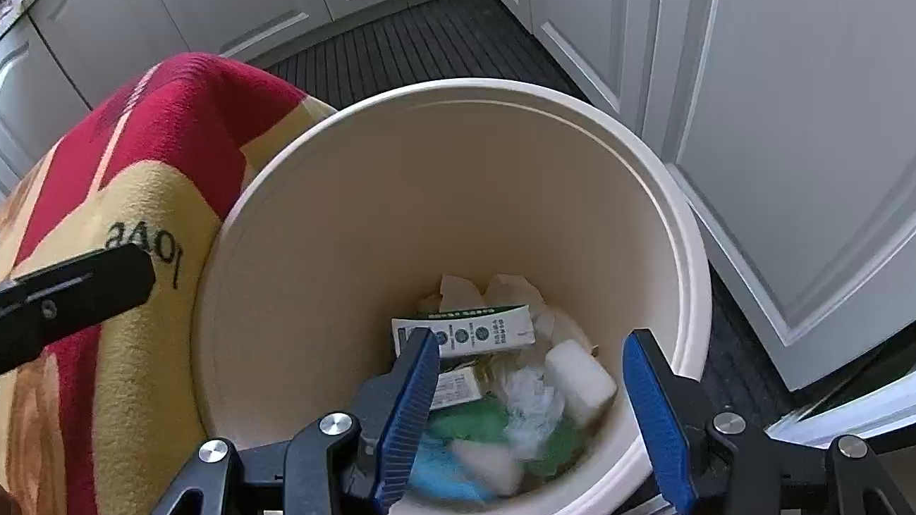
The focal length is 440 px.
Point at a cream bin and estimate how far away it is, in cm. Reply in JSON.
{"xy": [693, 266], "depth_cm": 17.7}
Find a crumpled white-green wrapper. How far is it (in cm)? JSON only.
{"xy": [534, 400], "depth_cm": 34.5}
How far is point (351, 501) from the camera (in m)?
0.063
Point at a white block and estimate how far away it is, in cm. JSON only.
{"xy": [580, 382], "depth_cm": 31.4}
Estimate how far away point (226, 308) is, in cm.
20.0
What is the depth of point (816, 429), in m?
0.316
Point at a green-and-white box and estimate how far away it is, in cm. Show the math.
Location: (464, 330)
Endpoints: (461, 311), (466, 355)
Apparent size = √((466 - 461)² + (355 - 311)²) = 44 px
Real size ≈ 3.7 cm
Distance from the camera = focal length · real size / apparent size = 440 · 3.7 / 44 = 37.0 cm
